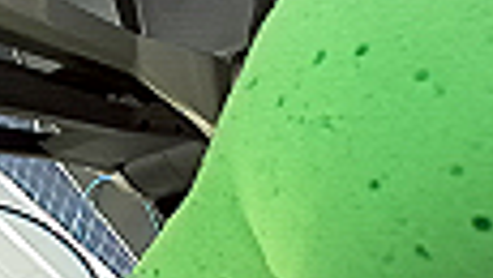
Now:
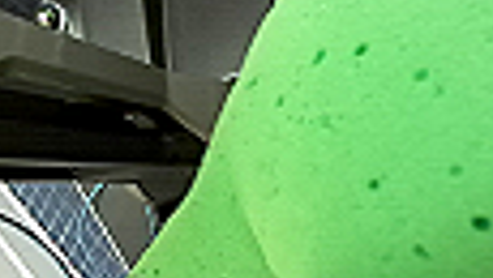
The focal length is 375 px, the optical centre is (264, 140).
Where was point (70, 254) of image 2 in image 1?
[84, 241]
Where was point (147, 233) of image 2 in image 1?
[150, 227]
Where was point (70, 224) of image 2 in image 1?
[78, 214]
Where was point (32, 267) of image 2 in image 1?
[49, 258]
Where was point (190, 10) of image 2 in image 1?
out of view
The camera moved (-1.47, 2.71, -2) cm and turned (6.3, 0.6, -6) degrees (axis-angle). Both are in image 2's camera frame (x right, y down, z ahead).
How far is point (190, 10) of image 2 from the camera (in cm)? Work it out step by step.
Same point in image 1: out of view, so can't triangulate
Estimated depth ≈ 52.1 cm
